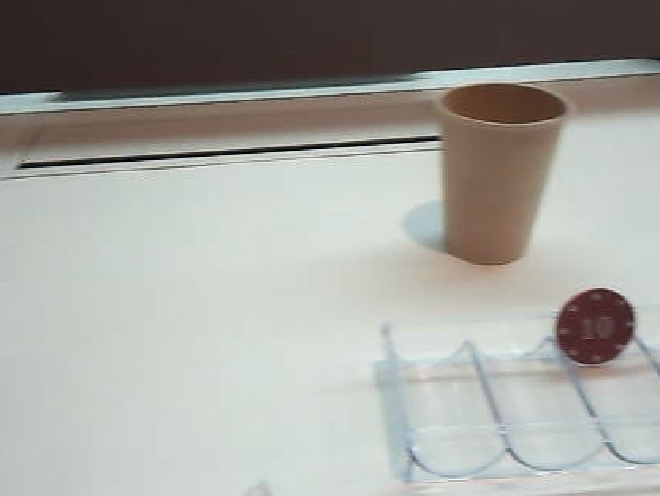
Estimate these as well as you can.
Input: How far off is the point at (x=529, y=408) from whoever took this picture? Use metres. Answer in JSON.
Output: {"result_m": 0.320}
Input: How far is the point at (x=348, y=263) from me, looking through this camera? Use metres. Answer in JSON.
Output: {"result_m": 0.436}
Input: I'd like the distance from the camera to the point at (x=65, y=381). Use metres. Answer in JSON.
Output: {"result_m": 0.348}
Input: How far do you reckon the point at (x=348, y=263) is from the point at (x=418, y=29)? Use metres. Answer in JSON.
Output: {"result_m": 0.339}
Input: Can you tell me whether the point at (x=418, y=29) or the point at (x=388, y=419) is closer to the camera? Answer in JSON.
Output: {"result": "point at (x=388, y=419)"}
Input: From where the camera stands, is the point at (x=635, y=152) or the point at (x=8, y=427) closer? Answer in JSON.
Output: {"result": "point at (x=8, y=427)"}
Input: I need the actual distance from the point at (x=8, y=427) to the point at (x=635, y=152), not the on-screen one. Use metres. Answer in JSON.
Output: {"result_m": 0.485}
